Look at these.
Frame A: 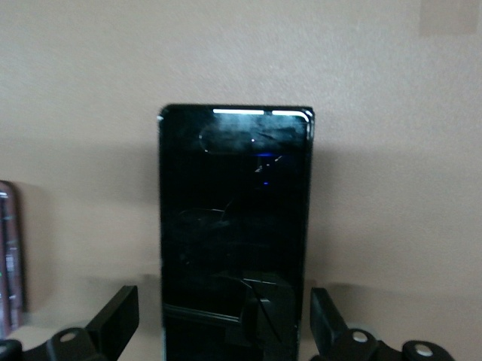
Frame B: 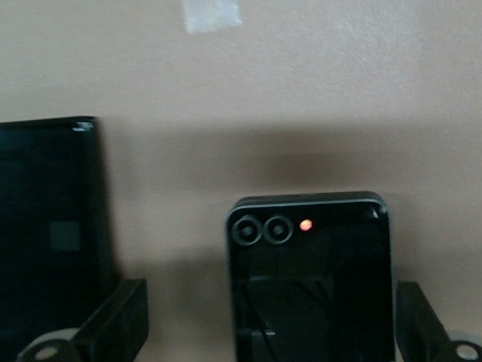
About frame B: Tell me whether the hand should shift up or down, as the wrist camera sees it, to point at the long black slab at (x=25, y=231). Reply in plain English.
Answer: Aiming the end effector at the long black slab at (x=25, y=231) requires, in the camera image, a move up.
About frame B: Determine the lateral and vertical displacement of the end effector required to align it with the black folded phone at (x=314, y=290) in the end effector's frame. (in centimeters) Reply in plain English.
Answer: In the plane at right angles to the fingers, the tool must move to align with the black folded phone at (x=314, y=290) by 1.6 cm right and 0.1 cm up.
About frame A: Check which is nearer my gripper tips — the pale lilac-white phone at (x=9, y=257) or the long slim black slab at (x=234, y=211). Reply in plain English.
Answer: Considering the pale lilac-white phone at (x=9, y=257) and the long slim black slab at (x=234, y=211), the one nearest the gripper tips turns out to be the long slim black slab.
